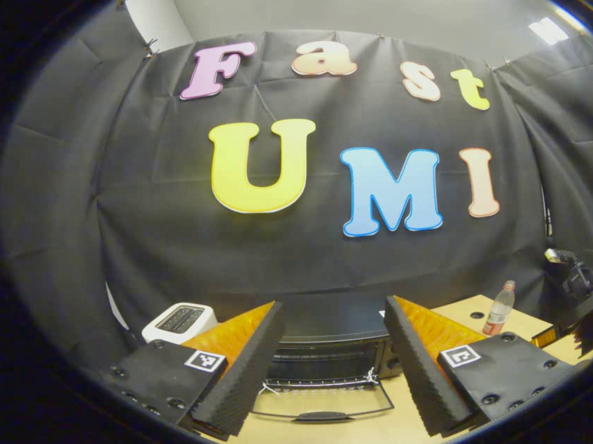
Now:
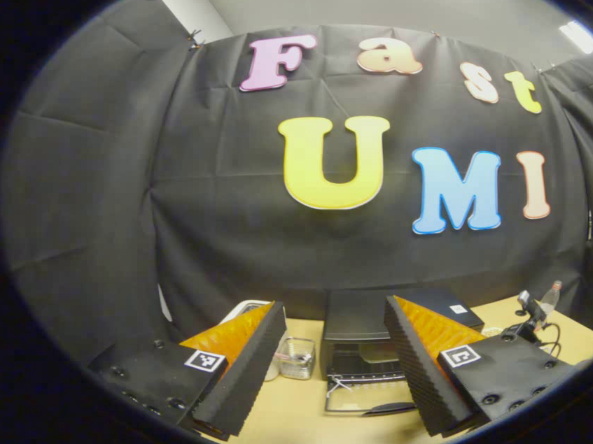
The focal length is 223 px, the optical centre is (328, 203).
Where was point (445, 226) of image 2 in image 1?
[379, 228]
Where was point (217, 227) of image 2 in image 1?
[154, 233]
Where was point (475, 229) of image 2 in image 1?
[413, 230]
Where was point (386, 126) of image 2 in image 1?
[312, 128]
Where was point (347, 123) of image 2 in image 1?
[273, 127]
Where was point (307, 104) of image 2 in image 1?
[238, 110]
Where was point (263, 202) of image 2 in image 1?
[195, 207]
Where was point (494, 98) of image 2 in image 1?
[435, 95]
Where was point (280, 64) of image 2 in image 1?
[218, 72]
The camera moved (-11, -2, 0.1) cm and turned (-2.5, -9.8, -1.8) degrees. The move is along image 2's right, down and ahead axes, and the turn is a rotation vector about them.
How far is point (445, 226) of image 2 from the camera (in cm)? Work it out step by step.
Match in image 1: (379, 228)
Lens distortion: too large to triangulate
Depth by eye ≈ 64.3 cm
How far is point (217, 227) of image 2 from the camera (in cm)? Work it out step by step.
Match in image 1: (154, 233)
Lens distortion: too large to triangulate
Depth by eye ≈ 66.9 cm
